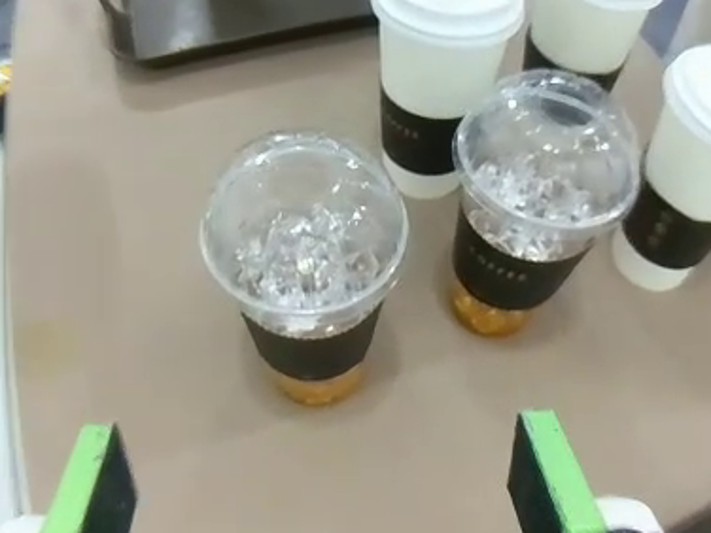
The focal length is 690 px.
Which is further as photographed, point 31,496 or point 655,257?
point 655,257

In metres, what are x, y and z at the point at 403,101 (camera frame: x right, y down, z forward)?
(0.029, -0.102, 0.411)

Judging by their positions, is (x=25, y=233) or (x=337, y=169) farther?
(x=25, y=233)

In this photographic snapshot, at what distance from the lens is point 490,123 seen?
0.314 m

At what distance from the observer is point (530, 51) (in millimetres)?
469

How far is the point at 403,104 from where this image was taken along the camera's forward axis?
413 mm

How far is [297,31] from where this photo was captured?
0.565 metres

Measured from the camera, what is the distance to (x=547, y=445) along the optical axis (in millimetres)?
115

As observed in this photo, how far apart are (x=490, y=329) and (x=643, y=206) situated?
125 millimetres

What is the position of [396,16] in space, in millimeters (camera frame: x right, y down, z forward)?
(22, -138, 358)

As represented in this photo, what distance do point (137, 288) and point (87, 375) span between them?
0.070 metres

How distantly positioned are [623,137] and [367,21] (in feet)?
1.145

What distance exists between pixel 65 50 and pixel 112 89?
0.287ft

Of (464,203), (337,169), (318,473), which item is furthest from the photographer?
(318,473)

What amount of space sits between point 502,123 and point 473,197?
3.7cm

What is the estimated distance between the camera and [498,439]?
393 millimetres

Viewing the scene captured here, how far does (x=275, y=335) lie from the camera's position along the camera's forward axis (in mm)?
310

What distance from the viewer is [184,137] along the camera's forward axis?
522 mm

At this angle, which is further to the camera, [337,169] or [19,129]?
[19,129]

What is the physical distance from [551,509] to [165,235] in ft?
1.333

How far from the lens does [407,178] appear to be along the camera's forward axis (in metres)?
0.477

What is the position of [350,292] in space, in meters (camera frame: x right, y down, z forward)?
(-0.002, 0.010, 0.276)

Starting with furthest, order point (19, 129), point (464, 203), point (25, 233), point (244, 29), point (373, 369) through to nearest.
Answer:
point (244, 29)
point (19, 129)
point (25, 233)
point (373, 369)
point (464, 203)
